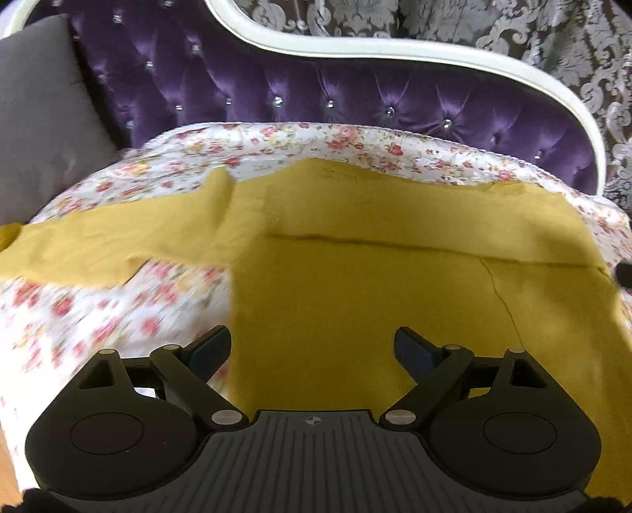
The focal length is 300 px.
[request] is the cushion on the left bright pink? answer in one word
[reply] no
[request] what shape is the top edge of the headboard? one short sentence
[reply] the top edge of the headboard is curved.
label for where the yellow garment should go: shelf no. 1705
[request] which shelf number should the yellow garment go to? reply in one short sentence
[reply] it should go to shelf no. 1705.
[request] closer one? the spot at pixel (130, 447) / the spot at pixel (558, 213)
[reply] spot at pixel (130, 447)
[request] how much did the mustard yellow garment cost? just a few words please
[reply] can't tell from the photo
